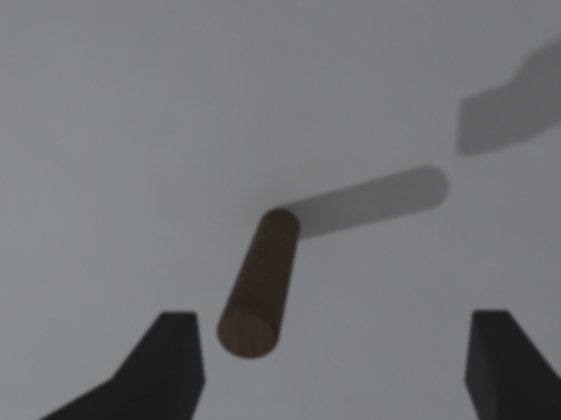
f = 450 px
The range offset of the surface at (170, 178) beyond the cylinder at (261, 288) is 61 millimeters.
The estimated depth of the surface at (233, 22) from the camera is 175 millimeters.
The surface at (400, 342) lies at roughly 223 millimeters from the camera.
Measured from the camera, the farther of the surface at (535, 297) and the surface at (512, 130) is the surface at (535, 297).
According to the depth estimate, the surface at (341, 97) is 180 millimeters from the camera.
